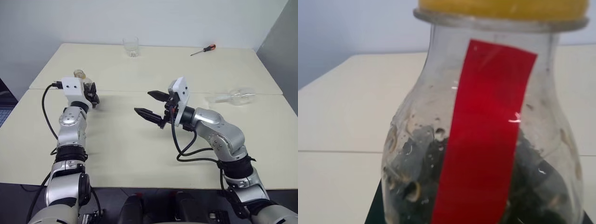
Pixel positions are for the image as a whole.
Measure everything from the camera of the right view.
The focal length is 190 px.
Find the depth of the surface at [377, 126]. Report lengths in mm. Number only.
261

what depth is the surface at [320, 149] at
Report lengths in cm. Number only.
23.0

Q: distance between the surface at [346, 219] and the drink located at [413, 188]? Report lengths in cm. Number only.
12.0

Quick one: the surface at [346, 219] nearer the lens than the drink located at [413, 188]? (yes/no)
No

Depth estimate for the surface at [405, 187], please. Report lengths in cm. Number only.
7.6

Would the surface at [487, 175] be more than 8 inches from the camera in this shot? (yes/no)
No

